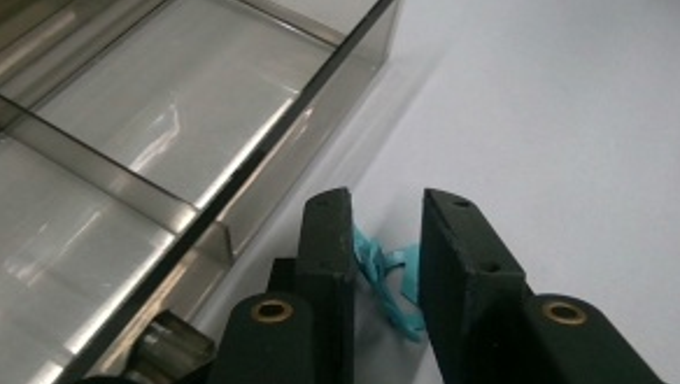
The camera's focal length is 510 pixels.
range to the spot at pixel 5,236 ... 10.7 centimetres
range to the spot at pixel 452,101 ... 14.4 centimetres
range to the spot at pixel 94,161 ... 10.8 centimetres
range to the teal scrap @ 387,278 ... 10.3 centimetres
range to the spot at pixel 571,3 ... 17.5 centimetres
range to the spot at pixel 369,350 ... 10.3 centimetres
